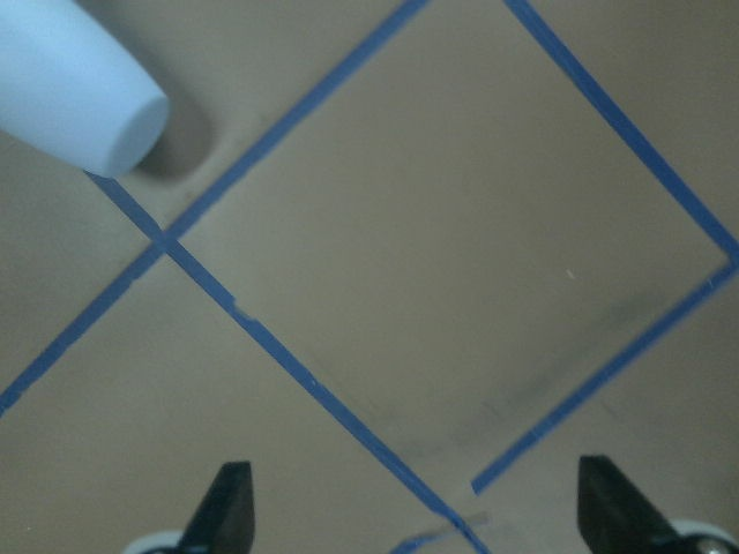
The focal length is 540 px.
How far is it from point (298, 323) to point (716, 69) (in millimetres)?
286

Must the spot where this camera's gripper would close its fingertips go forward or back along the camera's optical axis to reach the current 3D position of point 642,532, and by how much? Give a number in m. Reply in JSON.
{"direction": "back", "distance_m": 0.050}

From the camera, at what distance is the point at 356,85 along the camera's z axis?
31.0 cm

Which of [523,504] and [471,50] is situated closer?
[471,50]

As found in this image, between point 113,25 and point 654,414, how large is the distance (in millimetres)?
399

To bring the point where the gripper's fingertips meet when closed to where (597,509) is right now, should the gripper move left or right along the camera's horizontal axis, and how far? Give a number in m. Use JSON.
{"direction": "right", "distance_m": 0.044}

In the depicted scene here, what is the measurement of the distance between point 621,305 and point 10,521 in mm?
407

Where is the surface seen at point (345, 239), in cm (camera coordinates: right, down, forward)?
(-1.5, -2.4, 32.0)

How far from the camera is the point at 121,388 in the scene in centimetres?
32.9

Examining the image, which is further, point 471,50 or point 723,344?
point 723,344

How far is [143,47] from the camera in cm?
30.7

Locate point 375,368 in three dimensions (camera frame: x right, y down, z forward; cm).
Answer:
(0.3, 5.5, 32.9)

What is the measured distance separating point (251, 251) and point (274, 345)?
0.059 meters

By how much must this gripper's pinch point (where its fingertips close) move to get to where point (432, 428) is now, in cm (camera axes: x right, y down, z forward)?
(2.6, 3.6, 17.3)

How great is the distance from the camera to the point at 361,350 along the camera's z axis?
0.328 metres

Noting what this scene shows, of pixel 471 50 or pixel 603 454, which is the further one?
pixel 603 454

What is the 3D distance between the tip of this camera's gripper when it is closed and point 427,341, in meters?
0.170

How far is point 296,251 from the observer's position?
32.1 centimetres

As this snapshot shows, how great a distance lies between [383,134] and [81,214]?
7.29 inches

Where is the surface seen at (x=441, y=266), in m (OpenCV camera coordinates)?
(0.042, -0.008, 0.322)

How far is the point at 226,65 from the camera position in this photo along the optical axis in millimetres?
308

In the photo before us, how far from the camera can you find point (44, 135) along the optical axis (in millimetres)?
261

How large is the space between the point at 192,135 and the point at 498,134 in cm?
17.9

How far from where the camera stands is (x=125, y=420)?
1.088ft

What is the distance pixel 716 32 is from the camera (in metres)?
0.306
